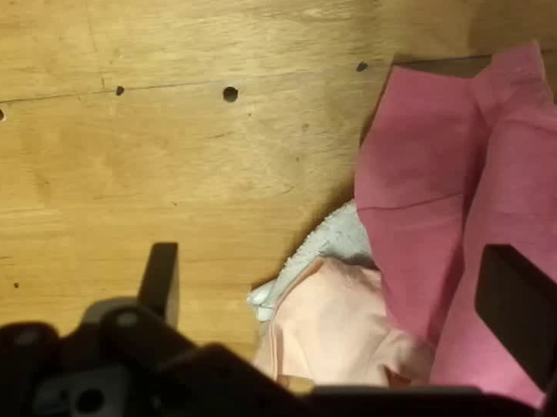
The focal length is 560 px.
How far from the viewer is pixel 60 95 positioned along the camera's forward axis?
34.5cm

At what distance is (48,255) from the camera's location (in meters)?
0.397

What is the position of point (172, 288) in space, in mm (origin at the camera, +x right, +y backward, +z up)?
(-25, -131, -19)

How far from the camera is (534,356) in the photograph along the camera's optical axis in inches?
5.51

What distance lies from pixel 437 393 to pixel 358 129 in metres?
0.247

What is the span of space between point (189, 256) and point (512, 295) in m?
0.263

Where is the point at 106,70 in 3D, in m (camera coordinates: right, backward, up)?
(-0.106, -0.335, 0.086)

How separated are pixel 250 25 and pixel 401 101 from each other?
0.311ft

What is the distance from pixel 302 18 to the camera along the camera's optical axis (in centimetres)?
31.1

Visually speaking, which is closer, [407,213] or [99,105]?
[407,213]

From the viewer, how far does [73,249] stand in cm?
39.2

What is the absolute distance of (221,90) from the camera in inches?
13.11

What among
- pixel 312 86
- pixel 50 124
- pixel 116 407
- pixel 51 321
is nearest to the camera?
pixel 116 407

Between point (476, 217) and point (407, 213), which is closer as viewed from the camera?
point (476, 217)

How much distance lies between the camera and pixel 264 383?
3.54 inches

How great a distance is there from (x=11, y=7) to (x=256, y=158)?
176 millimetres

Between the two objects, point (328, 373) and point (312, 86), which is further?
point (328, 373)

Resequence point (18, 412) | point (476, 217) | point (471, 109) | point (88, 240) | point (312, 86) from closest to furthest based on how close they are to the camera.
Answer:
point (18, 412) → point (476, 217) → point (471, 109) → point (312, 86) → point (88, 240)

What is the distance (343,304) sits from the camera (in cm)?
34.2

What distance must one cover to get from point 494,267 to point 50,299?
34.7 centimetres

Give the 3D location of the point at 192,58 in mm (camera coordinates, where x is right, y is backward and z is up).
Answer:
(-51, -327, 89)

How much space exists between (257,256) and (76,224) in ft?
0.423

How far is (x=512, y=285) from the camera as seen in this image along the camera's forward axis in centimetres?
14.8
